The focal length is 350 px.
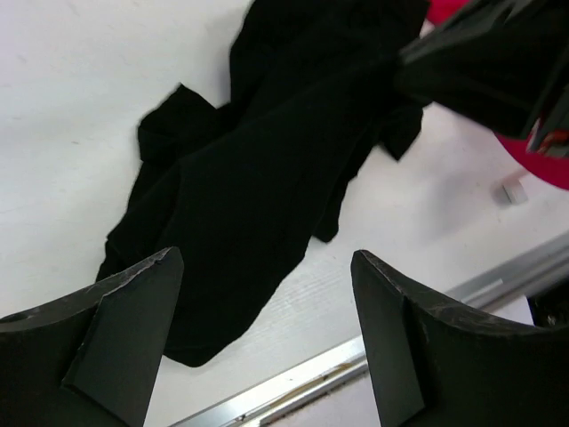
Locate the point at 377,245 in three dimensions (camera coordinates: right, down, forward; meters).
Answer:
(0.111, 0.032, 0.391)

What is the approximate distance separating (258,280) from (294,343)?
0.10m

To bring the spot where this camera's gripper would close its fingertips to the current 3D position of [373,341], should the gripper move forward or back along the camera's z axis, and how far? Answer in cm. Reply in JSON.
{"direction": "back", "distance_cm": 3.4}

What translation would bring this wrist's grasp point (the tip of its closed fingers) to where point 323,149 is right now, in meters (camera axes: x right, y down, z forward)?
(0.036, -0.062, 0.085)

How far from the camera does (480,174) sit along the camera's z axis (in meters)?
0.45

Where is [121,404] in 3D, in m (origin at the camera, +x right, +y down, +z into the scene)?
(-0.043, 0.052, 0.095)

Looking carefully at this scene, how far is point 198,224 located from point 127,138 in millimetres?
126

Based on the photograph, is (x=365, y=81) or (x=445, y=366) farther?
(x=365, y=81)

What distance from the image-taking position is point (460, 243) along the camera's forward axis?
427 mm

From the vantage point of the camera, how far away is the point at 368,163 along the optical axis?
15.60 inches

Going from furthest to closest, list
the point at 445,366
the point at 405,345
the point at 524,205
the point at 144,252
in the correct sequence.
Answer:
the point at 524,205, the point at 144,252, the point at 405,345, the point at 445,366

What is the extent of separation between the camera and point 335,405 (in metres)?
0.36

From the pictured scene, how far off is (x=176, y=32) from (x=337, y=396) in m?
0.40

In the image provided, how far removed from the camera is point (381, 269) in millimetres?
116

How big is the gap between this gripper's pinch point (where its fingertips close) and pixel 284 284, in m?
0.21

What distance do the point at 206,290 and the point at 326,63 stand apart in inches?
9.19

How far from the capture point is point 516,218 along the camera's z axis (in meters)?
0.46

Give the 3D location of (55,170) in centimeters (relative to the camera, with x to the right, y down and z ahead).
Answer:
(-19.2, -4.0, 29.8)

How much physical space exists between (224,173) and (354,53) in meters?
0.19

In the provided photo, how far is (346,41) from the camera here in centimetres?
33.2

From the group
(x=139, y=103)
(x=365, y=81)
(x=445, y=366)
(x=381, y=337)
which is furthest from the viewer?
(x=139, y=103)

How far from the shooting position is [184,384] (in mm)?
315

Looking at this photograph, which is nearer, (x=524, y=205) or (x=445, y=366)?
(x=445, y=366)

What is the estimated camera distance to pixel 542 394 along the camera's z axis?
46 mm

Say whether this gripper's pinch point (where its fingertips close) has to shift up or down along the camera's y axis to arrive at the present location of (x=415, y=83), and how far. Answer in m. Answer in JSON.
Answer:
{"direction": "up", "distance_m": 0.088}

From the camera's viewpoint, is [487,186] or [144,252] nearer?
[144,252]

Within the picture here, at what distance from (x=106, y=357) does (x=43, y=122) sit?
28.9cm
